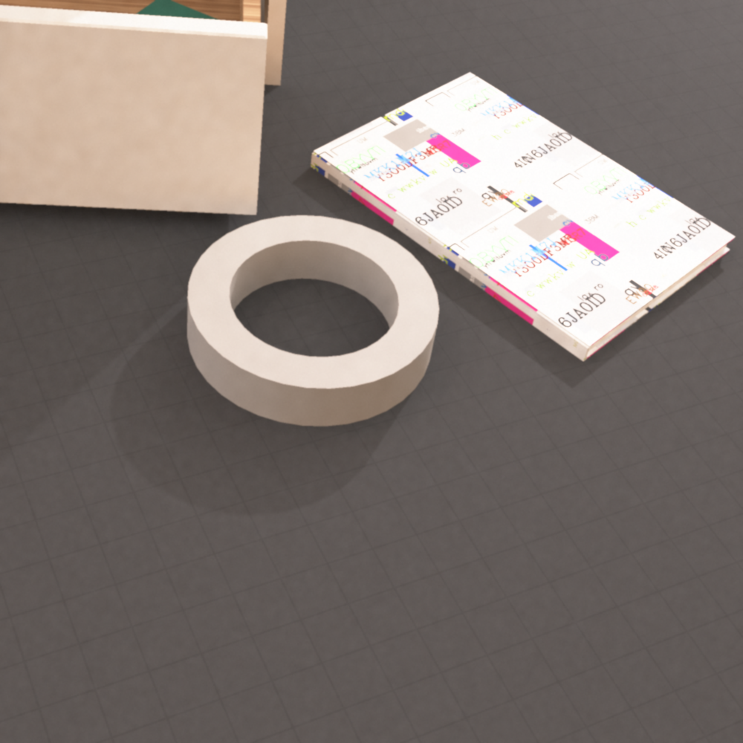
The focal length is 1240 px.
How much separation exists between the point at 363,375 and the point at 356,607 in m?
0.102

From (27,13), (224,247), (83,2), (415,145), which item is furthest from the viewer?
(83,2)

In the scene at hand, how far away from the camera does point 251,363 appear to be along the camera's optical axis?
52.3cm

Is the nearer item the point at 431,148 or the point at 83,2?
the point at 431,148

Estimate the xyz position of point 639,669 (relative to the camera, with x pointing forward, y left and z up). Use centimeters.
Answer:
(47.0, -10.1, -11.2)

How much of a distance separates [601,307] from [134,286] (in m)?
0.221

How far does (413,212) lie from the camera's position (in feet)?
2.059

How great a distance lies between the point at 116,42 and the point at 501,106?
0.247 m

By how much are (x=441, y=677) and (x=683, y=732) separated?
9.0cm

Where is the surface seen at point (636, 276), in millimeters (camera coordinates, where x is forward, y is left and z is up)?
(613, -131, 47)

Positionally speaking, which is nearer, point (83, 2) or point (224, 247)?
point (224, 247)

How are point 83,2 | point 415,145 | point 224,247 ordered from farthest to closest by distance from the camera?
1. point 83,2
2. point 415,145
3. point 224,247

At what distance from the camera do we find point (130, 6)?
28.57 inches

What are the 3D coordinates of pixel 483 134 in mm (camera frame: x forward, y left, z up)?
(682, -61, 130)

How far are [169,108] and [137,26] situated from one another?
0.138 feet

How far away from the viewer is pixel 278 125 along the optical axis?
2.238ft

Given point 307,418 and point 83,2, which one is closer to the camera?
point 307,418

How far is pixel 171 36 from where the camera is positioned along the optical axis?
21.09 inches

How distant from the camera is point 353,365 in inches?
20.82

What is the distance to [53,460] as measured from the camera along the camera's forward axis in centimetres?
50.6

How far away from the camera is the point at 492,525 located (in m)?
0.509

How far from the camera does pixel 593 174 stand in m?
0.667

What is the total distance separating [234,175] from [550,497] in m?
0.214
